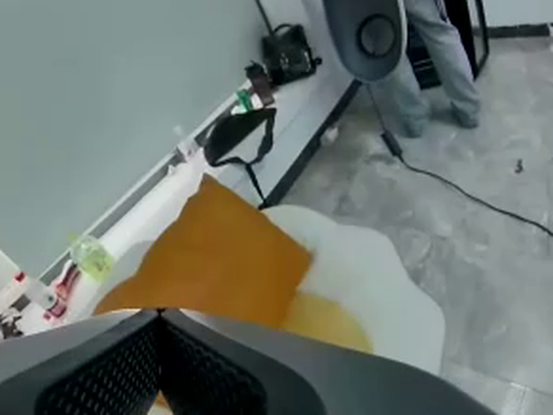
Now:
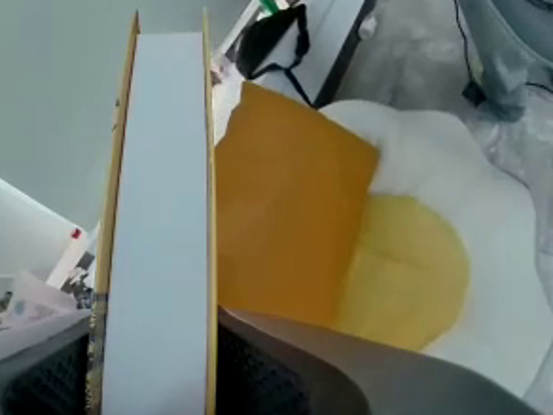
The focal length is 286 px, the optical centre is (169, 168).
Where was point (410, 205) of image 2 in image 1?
[331, 309]
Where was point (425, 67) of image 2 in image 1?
[372, 181]
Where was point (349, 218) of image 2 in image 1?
[273, 314]
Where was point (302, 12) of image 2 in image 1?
[272, 114]
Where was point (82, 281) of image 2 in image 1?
[14, 322]
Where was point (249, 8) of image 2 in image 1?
[227, 101]
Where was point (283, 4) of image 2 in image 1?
[257, 104]
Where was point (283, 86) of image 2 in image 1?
[238, 181]
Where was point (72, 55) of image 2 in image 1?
[58, 111]
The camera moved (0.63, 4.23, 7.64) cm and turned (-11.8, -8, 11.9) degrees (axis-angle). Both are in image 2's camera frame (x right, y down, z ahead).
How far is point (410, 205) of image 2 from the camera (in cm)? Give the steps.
Same point in image 1: (331, 309)
Lens distortion: too large to triangulate
Depth ≈ 50.8 cm
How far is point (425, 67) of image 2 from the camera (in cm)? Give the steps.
Same point in image 1: (372, 181)
Lens distortion: too large to triangulate
Depth ≈ 86.5 cm
